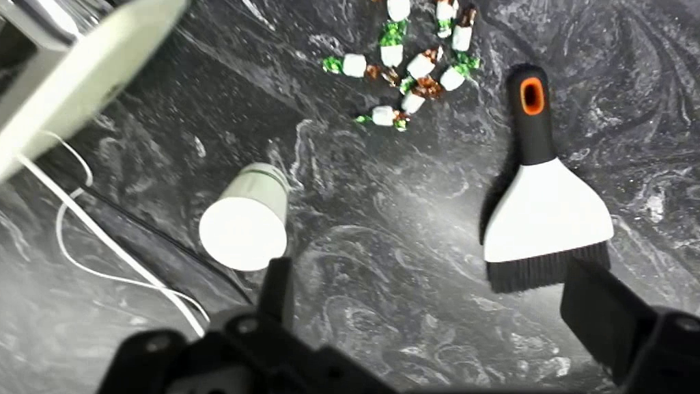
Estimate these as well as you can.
Give me the width of the white paper cup at (242, 229), please.
A. 16.5 cm
B. 8.2 cm
=> B.
How far does the candy at (460, 42) lie from the point of view of this shot?
A. 48.3 cm
B. 28.6 cm
=> A.
